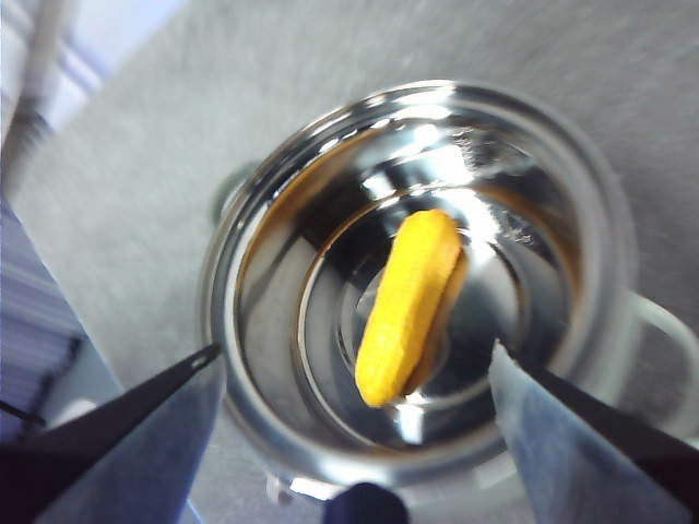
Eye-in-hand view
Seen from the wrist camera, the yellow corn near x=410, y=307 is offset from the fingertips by 3 centimetres to the right.
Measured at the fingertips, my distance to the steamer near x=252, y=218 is 21 centimetres.
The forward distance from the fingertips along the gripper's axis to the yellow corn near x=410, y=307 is 15 centimetres.
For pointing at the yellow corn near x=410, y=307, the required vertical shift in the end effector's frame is down.
